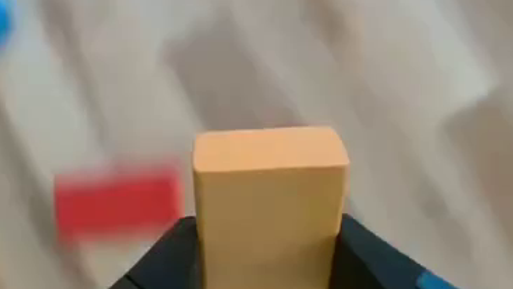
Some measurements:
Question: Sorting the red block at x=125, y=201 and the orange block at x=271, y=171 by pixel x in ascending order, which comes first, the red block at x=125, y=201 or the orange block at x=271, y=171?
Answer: the red block

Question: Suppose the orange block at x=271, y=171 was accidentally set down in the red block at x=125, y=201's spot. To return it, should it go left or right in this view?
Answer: right

